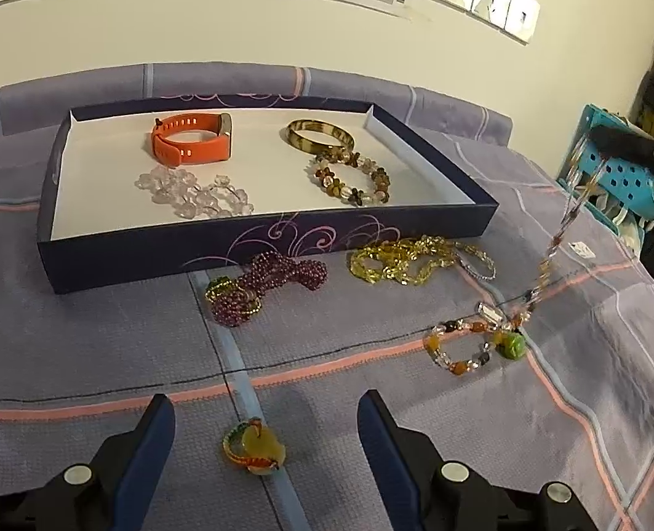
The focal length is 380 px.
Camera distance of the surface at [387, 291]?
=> Approximately 208 mm.
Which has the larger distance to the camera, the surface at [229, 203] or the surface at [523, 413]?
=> I'd go with the surface at [229, 203].
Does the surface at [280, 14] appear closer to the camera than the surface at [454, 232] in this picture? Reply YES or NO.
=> NO.
